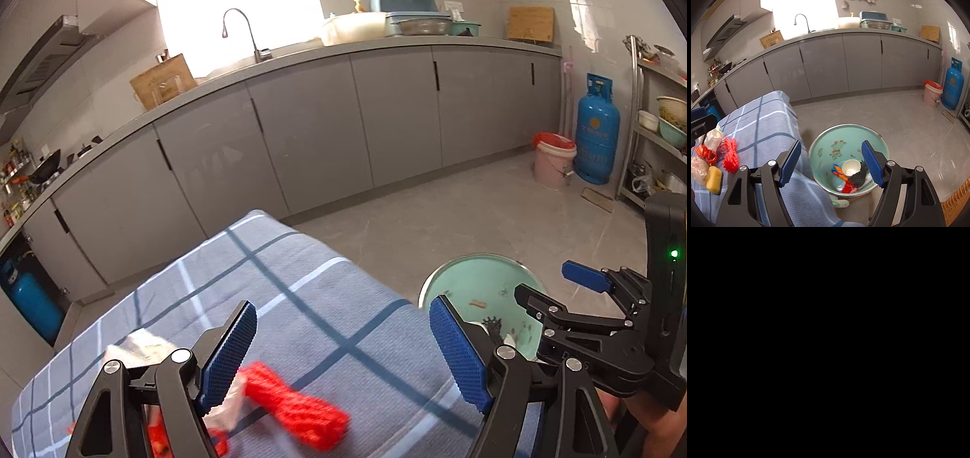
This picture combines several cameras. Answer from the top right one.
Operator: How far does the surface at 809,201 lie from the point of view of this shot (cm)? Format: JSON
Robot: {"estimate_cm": 11.4}
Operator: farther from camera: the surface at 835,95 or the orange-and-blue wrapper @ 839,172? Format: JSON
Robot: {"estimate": "surface at 835,95"}
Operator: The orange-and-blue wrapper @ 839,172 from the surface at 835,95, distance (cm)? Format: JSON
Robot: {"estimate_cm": 95.7}
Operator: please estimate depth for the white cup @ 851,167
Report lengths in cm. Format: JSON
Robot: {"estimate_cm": 36.6}
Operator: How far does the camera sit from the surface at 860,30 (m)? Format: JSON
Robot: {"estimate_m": 0.762}
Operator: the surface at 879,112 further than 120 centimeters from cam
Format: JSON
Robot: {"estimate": false}
